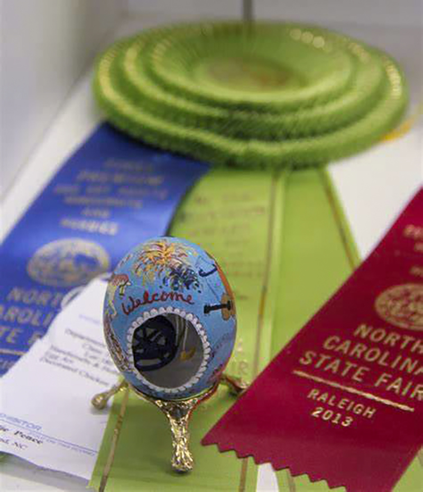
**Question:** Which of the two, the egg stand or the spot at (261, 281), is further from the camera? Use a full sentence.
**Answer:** In this photo, of the egg stand and the spot at (261, 281), the more distant one is the spot at (261, 281).

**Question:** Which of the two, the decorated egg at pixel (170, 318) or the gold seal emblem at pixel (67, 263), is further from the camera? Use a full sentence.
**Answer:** In this photo, of the decorated egg at pixel (170, 318) and the gold seal emblem at pixel (67, 263), the more distant one is the gold seal emblem.

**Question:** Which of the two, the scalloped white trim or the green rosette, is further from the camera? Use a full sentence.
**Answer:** In this photo, of the scalloped white trim and the green rosette, the more distant one is the green rosette.

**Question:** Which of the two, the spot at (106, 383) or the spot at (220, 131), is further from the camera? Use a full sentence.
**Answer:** In this photo, of the spot at (106, 383) and the spot at (220, 131), the more distant one is the spot at (220, 131).

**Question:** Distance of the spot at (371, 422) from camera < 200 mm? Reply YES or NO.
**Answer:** NO

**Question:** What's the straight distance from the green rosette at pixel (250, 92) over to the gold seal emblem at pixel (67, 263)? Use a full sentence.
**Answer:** The distance from the green rosette at pixel (250, 92) to the gold seal emblem at pixel (67, 263) is 160 mm.

